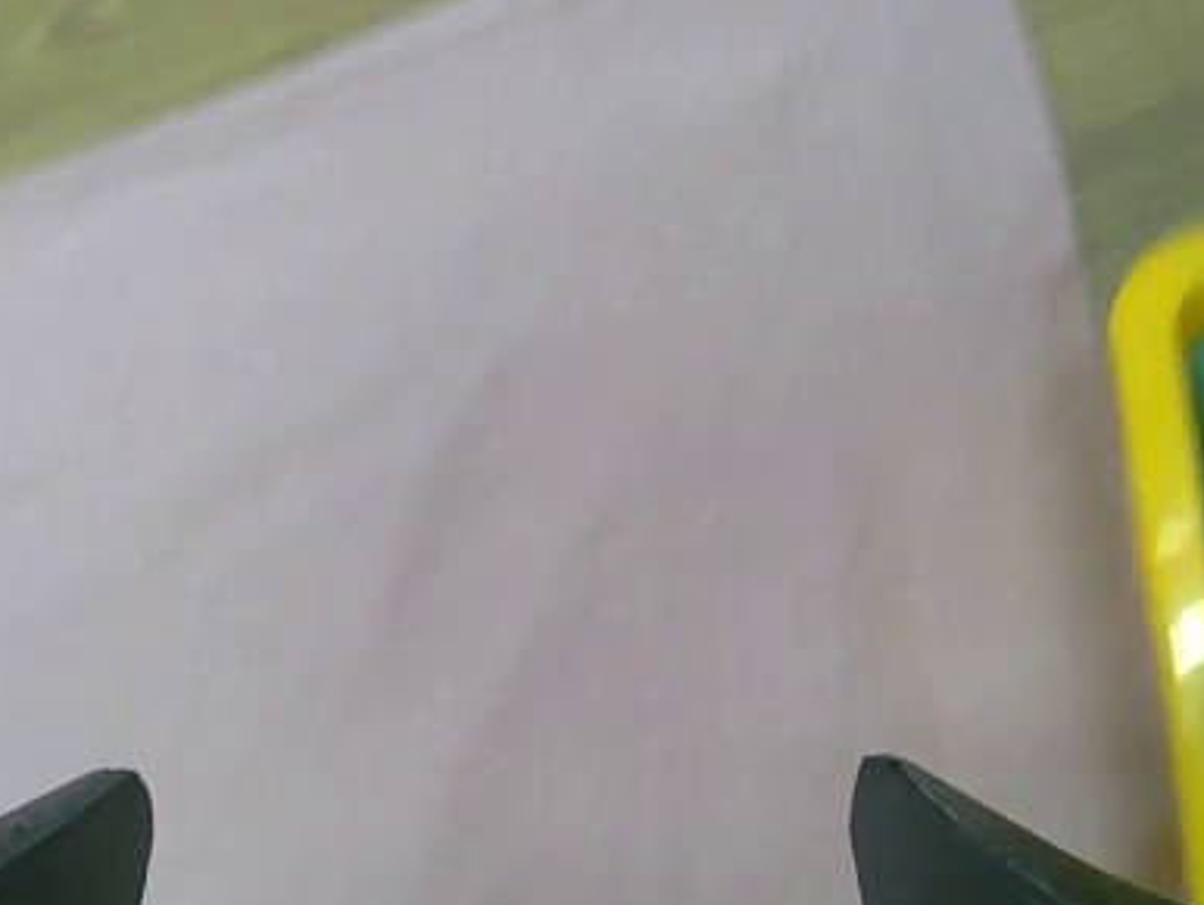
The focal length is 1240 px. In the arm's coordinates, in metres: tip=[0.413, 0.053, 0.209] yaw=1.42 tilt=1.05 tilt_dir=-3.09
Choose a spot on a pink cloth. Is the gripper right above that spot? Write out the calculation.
Pink cloth: pixel (544, 429)
Spot straight below the gripper: (762, 797)
Offset right in the picture ≈ -0.055 m
Offset up in the picture ≈ 0.102 m
Picture right, in the arm's axes = (cos(yaw), sin(yaw)) = (cos(1.42), sin(1.42)) = (0.150, 0.989)
Picture up, in the arm's axes = (-sin(yaw), cos(yaw)) = (-0.989, 0.150)
Move = offset right · picture right + offset up · picture up = -0.055 · (0.150, 0.989) + 0.102 · (-0.989, 0.150) = (-0.109, -0.039) m
Goal = tip + move = (0.413, 0.053) + (-0.109, -0.039) = (0.304, 0.014) m
Distance to move = √((-0.109)² + (-0.039)²) = 0.116 m
Lined up (within 0.02 m)? 0.116 ≥ 0.02, so no
